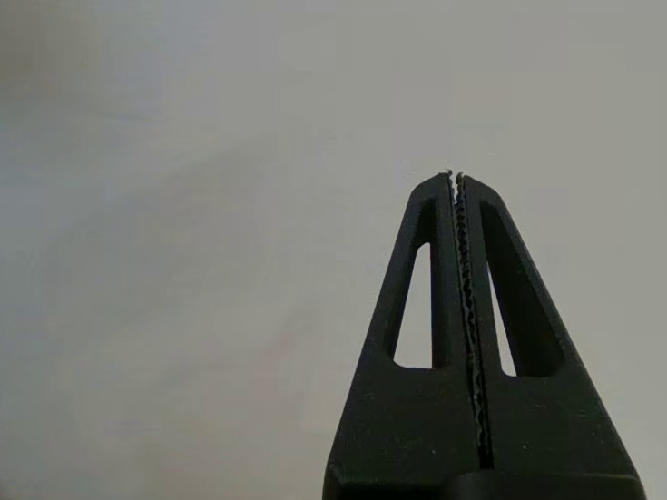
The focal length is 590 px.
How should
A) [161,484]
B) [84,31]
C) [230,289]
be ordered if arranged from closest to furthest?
[84,31], [230,289], [161,484]

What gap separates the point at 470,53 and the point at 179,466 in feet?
1.16

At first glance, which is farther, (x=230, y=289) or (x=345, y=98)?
(x=230, y=289)

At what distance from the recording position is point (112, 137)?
0.26 m

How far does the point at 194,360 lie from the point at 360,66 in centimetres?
20.4

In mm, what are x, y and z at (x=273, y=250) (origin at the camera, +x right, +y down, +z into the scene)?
(-26, 0, 269)

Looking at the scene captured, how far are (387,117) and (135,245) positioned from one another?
14.7cm

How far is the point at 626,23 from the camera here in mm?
260

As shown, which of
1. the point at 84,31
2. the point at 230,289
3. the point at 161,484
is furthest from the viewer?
the point at 161,484

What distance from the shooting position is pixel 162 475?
46.5 centimetres

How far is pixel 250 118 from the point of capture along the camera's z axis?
22.8 cm

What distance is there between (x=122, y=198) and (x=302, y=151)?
0.330ft

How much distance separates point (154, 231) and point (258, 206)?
6.4 cm

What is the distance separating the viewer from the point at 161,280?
32.0 centimetres

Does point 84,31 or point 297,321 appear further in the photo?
point 297,321

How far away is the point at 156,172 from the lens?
26.2 centimetres

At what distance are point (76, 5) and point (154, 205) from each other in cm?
8.9

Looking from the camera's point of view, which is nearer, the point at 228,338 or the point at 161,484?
the point at 228,338

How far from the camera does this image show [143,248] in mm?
305

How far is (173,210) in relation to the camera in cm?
27.4

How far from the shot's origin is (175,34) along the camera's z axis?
216mm

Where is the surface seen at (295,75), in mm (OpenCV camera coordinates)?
(-14, -65, 217)

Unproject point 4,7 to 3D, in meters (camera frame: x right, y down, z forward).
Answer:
(-0.125, -0.093, 0.233)
